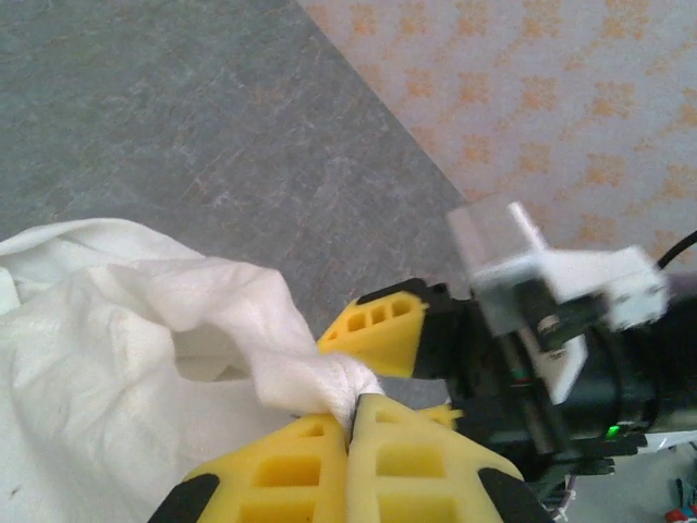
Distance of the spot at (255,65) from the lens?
approx. 57.2 centimeters
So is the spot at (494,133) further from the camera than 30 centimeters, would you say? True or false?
true
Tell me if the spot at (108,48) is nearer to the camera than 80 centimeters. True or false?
true
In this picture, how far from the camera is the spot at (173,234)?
approx. 41.0 centimeters
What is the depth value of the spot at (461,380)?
approx. 22.6 centimeters
